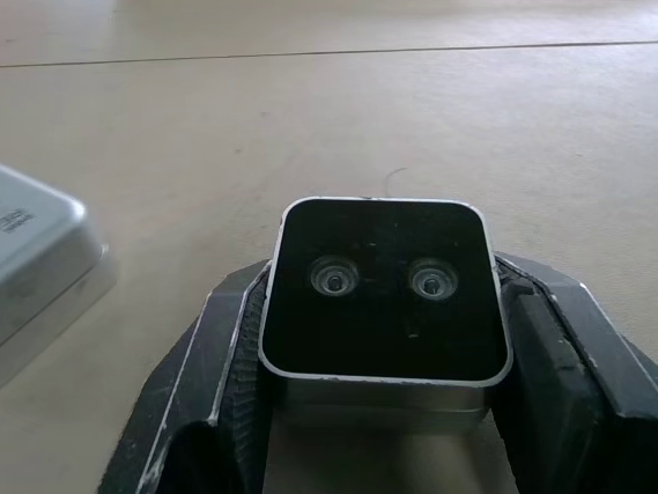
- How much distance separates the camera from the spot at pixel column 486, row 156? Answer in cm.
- Looks like 14.5 centimetres.
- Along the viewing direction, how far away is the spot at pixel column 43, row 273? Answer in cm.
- About 9.9 centimetres.
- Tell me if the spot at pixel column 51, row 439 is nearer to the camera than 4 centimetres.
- No.
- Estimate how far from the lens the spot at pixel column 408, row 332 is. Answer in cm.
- 7.5 centimetres or so.
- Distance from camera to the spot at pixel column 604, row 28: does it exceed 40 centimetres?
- No.
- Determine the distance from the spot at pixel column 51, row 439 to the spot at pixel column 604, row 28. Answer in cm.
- Estimated: 25.1 centimetres.
